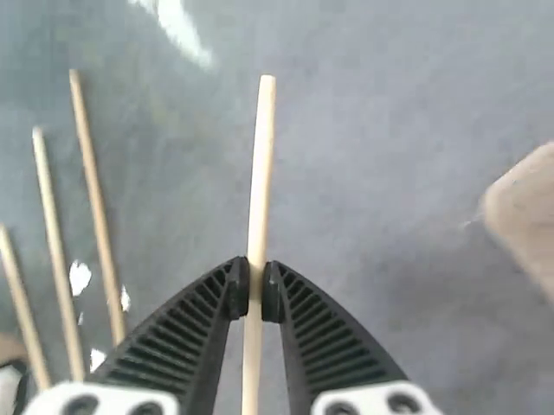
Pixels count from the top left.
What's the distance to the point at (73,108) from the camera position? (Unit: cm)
25.2 cm
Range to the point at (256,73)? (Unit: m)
0.253 m
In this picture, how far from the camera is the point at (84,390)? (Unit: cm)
7.3 cm
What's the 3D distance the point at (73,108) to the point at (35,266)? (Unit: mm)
102 mm
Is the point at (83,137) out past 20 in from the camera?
no
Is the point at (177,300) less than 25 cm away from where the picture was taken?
yes
